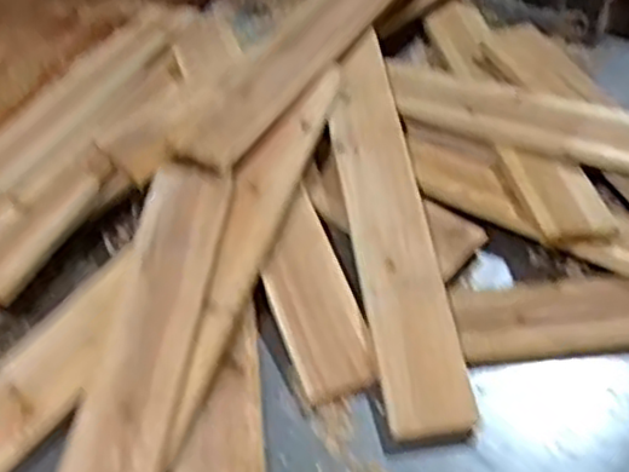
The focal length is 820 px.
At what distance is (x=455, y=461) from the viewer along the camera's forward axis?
2.335ft

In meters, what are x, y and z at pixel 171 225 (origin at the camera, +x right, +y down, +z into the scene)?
(-0.140, -0.010, 0.800)

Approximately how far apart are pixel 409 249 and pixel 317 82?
0.747ft

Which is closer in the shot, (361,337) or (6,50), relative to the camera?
(361,337)

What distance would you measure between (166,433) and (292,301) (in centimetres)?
18.8

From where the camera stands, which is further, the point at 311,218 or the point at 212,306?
the point at 311,218

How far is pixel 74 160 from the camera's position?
882mm

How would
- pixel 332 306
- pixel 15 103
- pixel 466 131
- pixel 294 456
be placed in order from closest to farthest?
1. pixel 294 456
2. pixel 332 306
3. pixel 466 131
4. pixel 15 103

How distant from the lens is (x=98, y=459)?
0.666m

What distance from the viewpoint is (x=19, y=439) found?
717mm

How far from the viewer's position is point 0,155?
0.877m

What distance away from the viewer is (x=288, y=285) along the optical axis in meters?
0.828

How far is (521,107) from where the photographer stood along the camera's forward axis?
94.1cm

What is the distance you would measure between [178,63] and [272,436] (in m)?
0.485

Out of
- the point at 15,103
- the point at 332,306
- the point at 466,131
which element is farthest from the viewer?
the point at 15,103

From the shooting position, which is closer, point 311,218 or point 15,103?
point 311,218

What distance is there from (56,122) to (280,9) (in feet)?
1.384

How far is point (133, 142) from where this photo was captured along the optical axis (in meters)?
0.865

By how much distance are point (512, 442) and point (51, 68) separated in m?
0.767

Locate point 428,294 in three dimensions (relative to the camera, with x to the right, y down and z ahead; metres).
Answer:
(0.112, 0.058, 0.804)

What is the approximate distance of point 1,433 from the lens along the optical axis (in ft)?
2.344

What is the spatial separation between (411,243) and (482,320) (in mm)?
105

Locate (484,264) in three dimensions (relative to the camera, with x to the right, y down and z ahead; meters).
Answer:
(0.178, 0.030, 0.854)
